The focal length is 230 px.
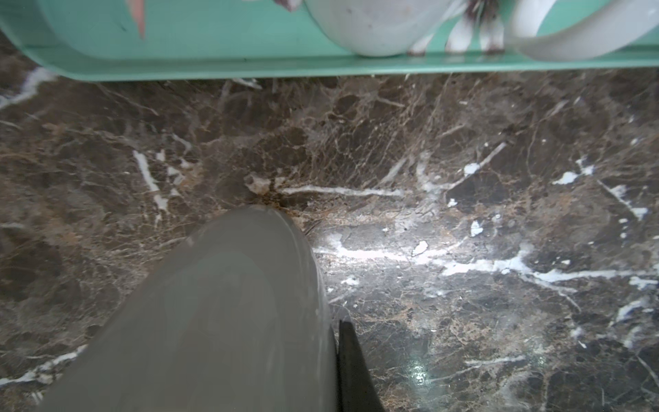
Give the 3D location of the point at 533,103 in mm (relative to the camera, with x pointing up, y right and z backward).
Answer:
(58, 125, -139)

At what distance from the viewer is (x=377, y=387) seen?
0.636 ft

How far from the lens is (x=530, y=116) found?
0.140m

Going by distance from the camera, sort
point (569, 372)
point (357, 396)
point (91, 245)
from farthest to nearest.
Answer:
point (569, 372)
point (91, 245)
point (357, 396)

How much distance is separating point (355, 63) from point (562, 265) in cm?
19.3

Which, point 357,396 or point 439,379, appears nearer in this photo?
point 357,396

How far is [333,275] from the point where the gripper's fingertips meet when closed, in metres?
0.075

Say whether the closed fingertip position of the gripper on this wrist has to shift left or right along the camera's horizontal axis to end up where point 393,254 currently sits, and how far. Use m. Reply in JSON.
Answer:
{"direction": "right", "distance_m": 0.048}

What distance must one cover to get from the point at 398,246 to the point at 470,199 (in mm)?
56

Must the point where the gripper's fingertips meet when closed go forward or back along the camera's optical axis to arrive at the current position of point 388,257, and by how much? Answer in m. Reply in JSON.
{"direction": "forward", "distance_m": 0.070}

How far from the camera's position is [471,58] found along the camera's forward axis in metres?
0.128

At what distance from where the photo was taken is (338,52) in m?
0.130

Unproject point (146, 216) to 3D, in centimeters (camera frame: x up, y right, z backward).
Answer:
(-0.6, -12.5, -16.0)

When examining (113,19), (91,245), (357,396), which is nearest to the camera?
(357,396)

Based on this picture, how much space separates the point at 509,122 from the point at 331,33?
11.8cm

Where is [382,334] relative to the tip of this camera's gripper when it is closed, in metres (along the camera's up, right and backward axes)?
(-0.043, 0.045, -0.087)

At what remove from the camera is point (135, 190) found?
0.155 metres

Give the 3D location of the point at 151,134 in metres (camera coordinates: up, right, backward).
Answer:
(0.043, -0.111, -0.146)

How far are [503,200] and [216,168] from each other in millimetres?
191

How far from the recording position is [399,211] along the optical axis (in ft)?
0.512

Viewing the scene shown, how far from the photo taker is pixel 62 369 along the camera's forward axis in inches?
7.68

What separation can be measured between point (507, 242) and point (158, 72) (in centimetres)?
23.8

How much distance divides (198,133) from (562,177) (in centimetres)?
23.5

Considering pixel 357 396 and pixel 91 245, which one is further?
pixel 91 245

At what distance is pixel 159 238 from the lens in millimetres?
164

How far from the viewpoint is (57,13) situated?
0.127 metres
